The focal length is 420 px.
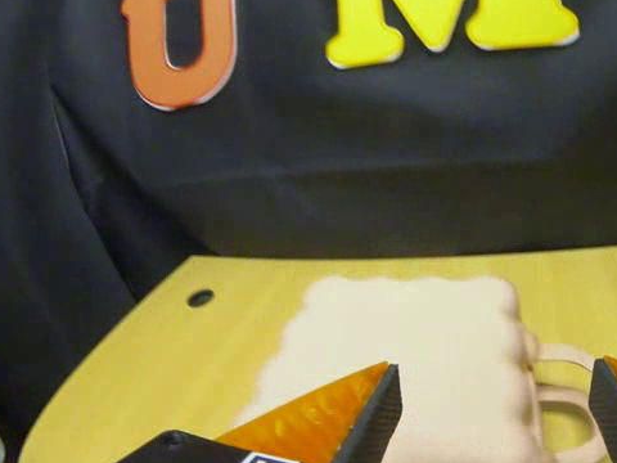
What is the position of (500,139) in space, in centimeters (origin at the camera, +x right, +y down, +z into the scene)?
(24.1, -13.6, 46.8)

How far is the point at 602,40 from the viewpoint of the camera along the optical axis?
34.4 centimetres

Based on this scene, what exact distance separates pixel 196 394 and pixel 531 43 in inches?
26.05

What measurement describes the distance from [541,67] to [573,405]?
1.478 feet

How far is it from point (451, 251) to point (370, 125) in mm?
246

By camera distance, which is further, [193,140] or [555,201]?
[193,140]

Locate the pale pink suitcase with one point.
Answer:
(418,422)

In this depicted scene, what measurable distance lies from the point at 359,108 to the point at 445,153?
14.0cm

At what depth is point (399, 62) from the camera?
0.48 m

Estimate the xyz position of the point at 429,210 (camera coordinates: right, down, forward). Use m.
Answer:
(0.175, -0.034, 0.569)

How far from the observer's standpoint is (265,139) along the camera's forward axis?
0.64 metres

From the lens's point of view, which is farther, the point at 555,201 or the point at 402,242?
the point at 402,242

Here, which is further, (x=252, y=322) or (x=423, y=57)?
(x=252, y=322)

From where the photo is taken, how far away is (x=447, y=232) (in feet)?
1.89

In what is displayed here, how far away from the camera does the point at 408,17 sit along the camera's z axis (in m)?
0.45

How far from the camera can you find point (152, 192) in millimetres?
825

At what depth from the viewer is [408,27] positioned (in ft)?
1.49

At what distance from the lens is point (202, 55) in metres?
0.63
